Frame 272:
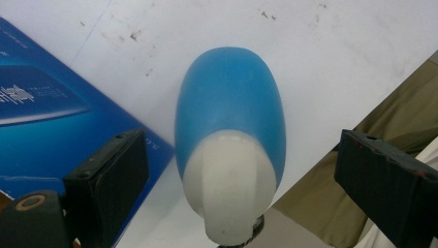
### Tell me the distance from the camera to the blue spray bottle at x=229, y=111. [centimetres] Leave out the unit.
8.4

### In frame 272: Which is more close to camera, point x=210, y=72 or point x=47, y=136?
point x=210, y=72

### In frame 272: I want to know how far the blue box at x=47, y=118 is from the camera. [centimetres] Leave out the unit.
16.6

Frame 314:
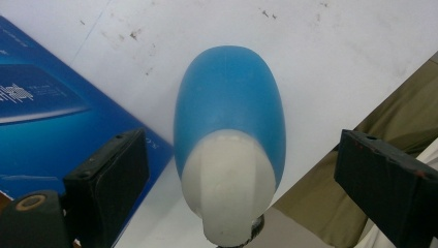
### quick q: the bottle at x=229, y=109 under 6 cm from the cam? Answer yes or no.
no

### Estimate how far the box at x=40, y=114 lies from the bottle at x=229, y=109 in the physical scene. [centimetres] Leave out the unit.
15.9

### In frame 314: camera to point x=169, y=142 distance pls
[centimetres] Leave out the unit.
26.4

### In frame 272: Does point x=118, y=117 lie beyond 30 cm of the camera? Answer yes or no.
no

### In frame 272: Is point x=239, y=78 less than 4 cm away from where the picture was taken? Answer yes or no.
no

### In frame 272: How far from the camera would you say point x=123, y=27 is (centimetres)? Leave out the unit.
23.6

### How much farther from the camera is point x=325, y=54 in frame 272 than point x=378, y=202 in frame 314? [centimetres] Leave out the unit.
15.8

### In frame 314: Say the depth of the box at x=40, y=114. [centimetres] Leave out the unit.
16.5

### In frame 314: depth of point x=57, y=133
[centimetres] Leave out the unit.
16.2

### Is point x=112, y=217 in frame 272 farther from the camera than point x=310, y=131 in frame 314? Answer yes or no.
no

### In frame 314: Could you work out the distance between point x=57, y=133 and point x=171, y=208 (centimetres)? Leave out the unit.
16.9

